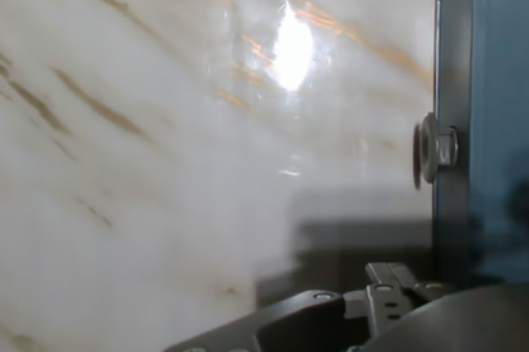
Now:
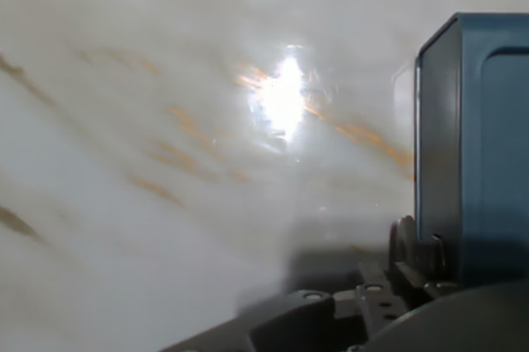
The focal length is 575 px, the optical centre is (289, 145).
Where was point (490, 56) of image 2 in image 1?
out of view
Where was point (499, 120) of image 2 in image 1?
[498, 35]
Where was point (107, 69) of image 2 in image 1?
[193, 4]
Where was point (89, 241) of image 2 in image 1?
[183, 138]
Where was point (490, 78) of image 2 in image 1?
[492, 5]
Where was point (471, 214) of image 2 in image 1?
[476, 104]
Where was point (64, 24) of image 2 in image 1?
out of view
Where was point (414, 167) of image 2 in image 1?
[433, 80]
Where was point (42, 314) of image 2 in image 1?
[149, 192]
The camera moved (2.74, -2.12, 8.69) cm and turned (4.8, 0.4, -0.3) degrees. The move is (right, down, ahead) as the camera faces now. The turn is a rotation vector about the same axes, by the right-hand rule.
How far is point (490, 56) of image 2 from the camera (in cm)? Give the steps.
Match in image 1: out of view, so can't triangulate
Estimated depth ≈ 21.5 cm
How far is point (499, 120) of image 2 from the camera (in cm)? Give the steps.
Match in image 1: (498, 35)
Lens distortion: small
Corrected for the turn = (498, 35) rotated by (-4.8, -0.4, 0.3) degrees = (491, 86)
Disparity in y = 86 − 120 = -34 px
Pixels from centre = 86 − 145 = -59 px
Depth = (focal length × move down − pixels from centre × move ahead) ÷ disparity = (575 × (-2.12) − (-59) × 8.69) ÷ (-34) = (-1219 − (-512.71)) ÷ (-34) = -706.29 ÷ (-34) = 20.8 cm
